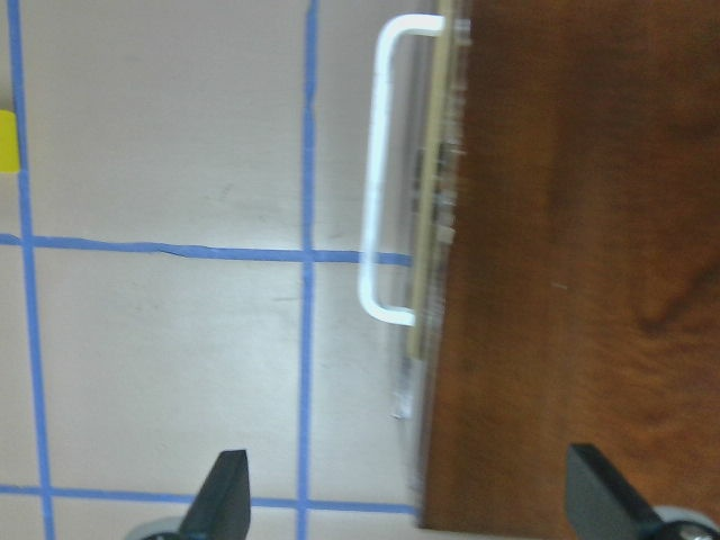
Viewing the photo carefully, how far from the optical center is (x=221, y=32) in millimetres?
397

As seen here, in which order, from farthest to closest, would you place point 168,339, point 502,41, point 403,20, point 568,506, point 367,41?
point 168,339 > point 367,41 > point 403,20 > point 502,41 > point 568,506

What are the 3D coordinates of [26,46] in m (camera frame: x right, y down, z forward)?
(-0.256, -0.172, 0.395)

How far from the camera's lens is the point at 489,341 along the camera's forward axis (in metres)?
0.29

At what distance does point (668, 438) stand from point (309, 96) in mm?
337

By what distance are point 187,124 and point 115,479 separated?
0.32 meters

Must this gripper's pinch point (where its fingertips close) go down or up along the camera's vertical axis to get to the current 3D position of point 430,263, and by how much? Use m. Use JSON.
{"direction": "up", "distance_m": 0.062}

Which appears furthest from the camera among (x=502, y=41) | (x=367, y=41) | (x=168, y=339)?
(x=168, y=339)

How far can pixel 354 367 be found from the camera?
449 mm

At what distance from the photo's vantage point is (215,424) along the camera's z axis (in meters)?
0.46

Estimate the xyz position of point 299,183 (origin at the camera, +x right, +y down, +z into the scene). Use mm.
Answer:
(-51, -71, 420)

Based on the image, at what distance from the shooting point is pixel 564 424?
0.30 m

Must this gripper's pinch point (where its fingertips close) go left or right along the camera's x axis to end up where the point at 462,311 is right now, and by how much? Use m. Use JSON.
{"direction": "right", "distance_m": 0.043}

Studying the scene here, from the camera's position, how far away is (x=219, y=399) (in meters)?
0.45

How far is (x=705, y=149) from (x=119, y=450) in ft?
1.61

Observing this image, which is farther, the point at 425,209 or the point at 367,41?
the point at 367,41

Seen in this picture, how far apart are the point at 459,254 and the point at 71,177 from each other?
1.047 ft

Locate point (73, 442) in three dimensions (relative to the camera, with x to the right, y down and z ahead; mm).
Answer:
(-254, 150, 456)

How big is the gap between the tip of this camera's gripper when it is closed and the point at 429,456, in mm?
155

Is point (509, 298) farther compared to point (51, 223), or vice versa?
point (51, 223)

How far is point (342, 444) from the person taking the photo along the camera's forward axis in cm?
46.1

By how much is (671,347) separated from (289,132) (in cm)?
30.2

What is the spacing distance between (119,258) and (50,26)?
182 mm

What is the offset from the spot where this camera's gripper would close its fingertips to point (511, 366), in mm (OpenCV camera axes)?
(72, -4, 135)

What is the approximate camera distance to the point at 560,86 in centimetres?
27.5

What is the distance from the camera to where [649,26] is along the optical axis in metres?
0.27

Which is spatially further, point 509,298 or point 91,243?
point 91,243
